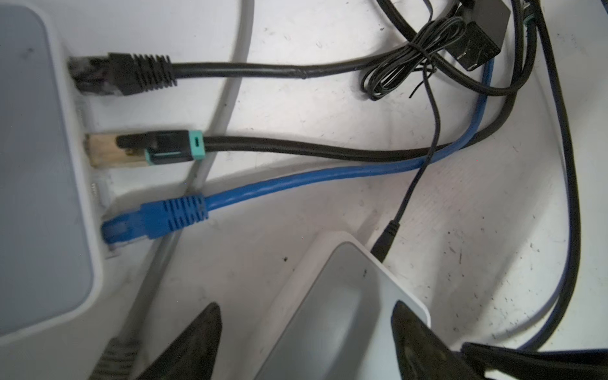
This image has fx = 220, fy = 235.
depth to the spot at pixel (556, 121): 23.0 centimetres
depth margin the spot at pixel (186, 105) over the spot at pixel (124, 218): 2.5 centimetres
the spot at pixel (223, 196) camera distance: 9.7 centimetres
the spot at pixel (130, 352) depth value: 8.5 centimetres
the spot at pixel (120, 231) to the spot at pixel (105, 78) dist: 5.7 centimetres
